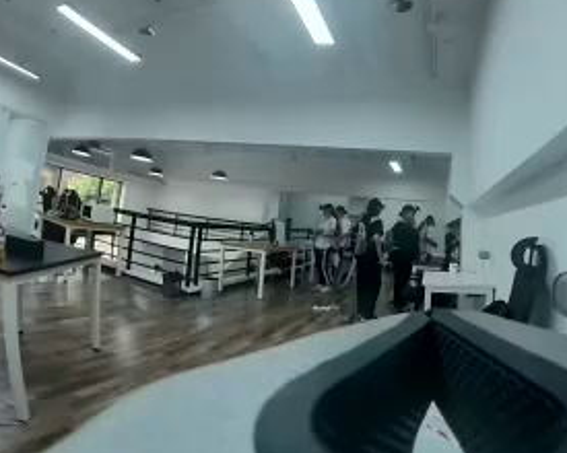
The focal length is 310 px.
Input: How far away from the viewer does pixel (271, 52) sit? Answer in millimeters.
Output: That's 3907 mm.
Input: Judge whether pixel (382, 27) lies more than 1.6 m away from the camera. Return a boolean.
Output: true
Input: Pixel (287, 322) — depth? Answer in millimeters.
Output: 3797 mm or so.
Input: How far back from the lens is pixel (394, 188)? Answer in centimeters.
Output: Roughly 530.9 cm from the viewpoint.
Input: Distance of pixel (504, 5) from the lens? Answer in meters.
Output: 1.251 m.
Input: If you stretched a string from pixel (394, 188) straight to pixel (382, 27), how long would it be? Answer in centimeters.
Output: It comes to 312.2 cm.
